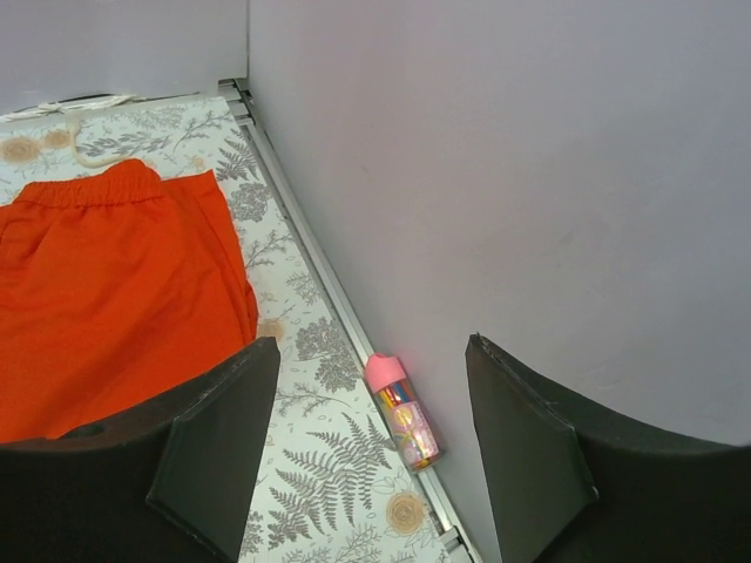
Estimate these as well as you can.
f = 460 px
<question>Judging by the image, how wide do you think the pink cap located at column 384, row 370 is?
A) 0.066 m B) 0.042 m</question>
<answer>B) 0.042 m</answer>
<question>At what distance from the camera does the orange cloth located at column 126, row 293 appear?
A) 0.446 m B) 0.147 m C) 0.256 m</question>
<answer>A) 0.446 m</answer>
